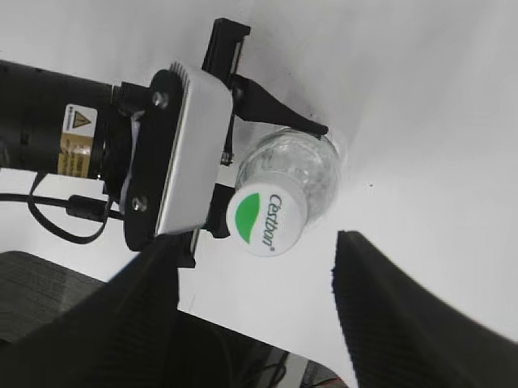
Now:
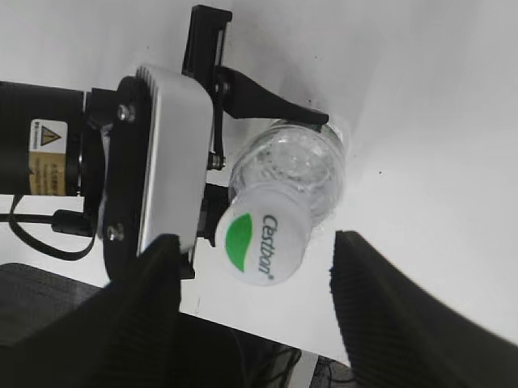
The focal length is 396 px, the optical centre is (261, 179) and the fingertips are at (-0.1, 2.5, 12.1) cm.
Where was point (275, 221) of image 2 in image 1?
[280, 200]
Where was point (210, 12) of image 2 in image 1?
[232, 25]
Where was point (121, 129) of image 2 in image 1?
[152, 115]
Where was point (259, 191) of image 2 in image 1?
[267, 174]
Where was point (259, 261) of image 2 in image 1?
[263, 234]
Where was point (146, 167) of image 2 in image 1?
[171, 152]
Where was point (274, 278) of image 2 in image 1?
[275, 250]
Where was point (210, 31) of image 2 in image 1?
[230, 41]
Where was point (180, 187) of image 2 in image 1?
[199, 171]
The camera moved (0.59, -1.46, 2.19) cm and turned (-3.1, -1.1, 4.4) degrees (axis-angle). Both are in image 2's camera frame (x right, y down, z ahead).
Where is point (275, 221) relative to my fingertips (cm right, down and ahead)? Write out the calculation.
In image 1: (280, 200)
Lens distortion: small
Without the rotation = (280, 200) rotated by (3.1, 1.1, -4.4) degrees = (288, 177)
Shift in y = 177 − 221 = -44 px
Pixels from centre = 177 − 179 = -2 px
Depth = (focal length × move down − pixels from centre × move ahead) / shift = (396 × (-1.46) − (-2) × 2.19) / (-44) = (-578.16 − (-4.38)) / (-44) = -573.78 / (-44) = 13.0 cm
Right of the camera = (x − centre x) × depth / focal length = (275 − 261) × 13.0 / 396 = 0.5 cm
Down from the camera = (y − centre y) × depth / focal length = (221 − 179) × 13.0 / 396 = 1.4 cm
Offset = (right, down, depth) − fingertips = (0.5, 1.4, 13.0) − (-0.1, 2.5, 12.1) = (0.6, -1.1, 0.9) cm
If I closed now, would that point be between the fingertips? maybe
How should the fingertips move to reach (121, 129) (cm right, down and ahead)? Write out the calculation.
In image 1: (152, 115)
Lens distortion: small
Without the rotation = (152, 115) rotated by (3.1, 1.1, -4.4) degrees = (154, 102)
Shift in x = 154 − 121 = 33 px
Pixels from centre = 154 − 261 = -107 px
Depth = (focal length × move right − pixels from centre × move ahead) / shift = (396 × 0.59 − (-107) × 2.19) / 33 = (233.64 − (-234.33)) / 33 = 467.97 / 33 = 14.2 cm
Right of the camera = (x − centre x) × depth / focal length = (121 − 261) × 14.2 / 396 = -5.0 cm
Down from the camera = (y − centre y) × depth / focal length = (129 − 179) × 14.2 / 396 = -1.8 cm
Offset = (right, down, depth) − fingertips = (-5.0, -1.8, 14.2) − (-0.1, 2.5, 12.1) = (-4.9, -4.3, 2.1) cm
If I closed now, would that point be between the fingertips? no
